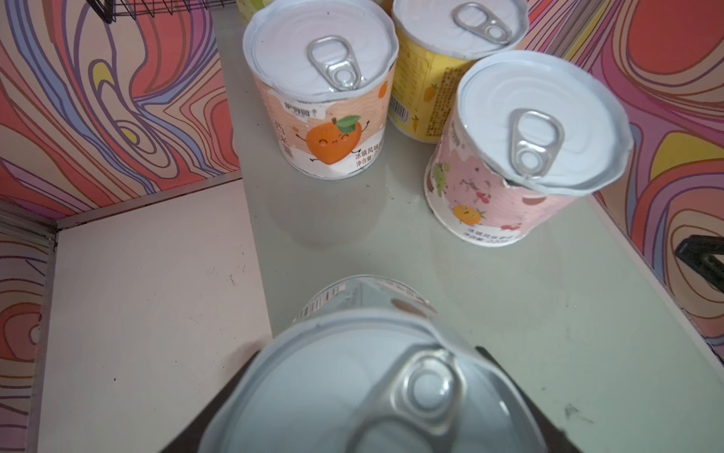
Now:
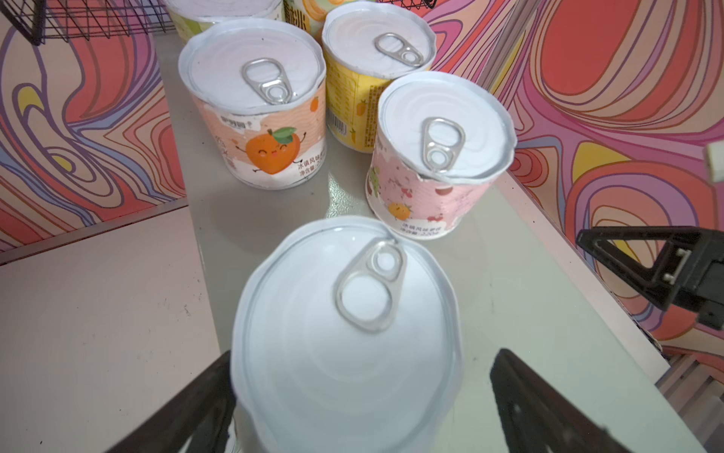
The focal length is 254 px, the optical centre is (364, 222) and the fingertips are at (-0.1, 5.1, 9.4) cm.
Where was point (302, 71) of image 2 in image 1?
[371, 51]
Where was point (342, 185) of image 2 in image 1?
[398, 177]
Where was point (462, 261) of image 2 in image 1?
[532, 274]
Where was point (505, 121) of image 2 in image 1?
[615, 117]
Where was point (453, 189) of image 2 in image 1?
[546, 199]
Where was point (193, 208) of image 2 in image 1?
[249, 195]
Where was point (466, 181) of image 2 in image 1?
[566, 191]
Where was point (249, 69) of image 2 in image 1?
[314, 48]
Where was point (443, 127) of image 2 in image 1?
[536, 121]
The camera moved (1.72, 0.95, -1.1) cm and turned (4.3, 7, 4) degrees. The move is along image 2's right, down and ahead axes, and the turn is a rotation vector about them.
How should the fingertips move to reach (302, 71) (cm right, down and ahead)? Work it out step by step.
Same point in image 1: (371, 51)
Lens distortion: small
Without the rotation = (371, 51) rotated by (-4.3, -7, -4) degrees = (329, 77)
Shift in x = 329 - 302 = 27 px
Pixels from centre = 329 - 364 = -35 px
Depth = (focal length · move right - pixels from centre · move ahead) / shift = (254 · 1.72 - (-35) · (-1.1)) / 27 = (436.88 - 38.5) / 27 = 398.38 / 27 = 14.8 cm
Right of the camera ≈ -3.6 cm
Down from the camera ≈ -8.3 cm
Offset = (right, down, depth) - fingertips = (-3.6, -8.3, 14.8) - (-0.1, 5.1, 9.4) = (-3.5, -13.4, 5.4) cm
Would closing now pinch that exact spot? no
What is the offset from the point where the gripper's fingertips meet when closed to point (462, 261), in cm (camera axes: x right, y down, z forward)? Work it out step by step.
Same point in image 1: (532, 274)
Lens distortion: small
Without the rotation = (532, 274) rotated by (-4.3, -7, -4) degrees = (496, 280)
Shift in x = 496 - 462 = 34 px
Pixels from centre = 496 - 364 = 132 px
Depth = (focal length · move right - pixels from centre · move ahead) / shift = (254 · 1.72 - 132 · (-1.1)) / 34 = (436.88 - (-145.2)) / 34 = 582.08 / 34 = 17.1 cm
Right of the camera ≈ 6.7 cm
Down from the camera ≈ 2.5 cm
Offset = (right, down, depth) - fingertips = (6.7, 2.5, 17.1) - (-0.1, 5.1, 9.4) = (6.8, -2.6, 7.7) cm
Would closing now pinch that exact spot? no
